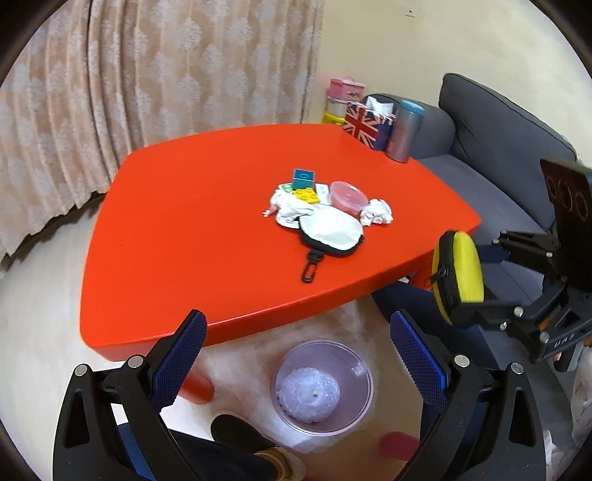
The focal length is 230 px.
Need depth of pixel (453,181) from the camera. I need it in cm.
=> 58.7
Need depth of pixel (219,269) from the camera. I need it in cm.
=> 23.6
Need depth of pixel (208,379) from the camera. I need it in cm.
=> 52.6
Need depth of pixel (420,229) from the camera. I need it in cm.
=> 32.5
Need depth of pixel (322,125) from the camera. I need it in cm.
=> 62.2
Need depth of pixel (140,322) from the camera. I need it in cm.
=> 17.9
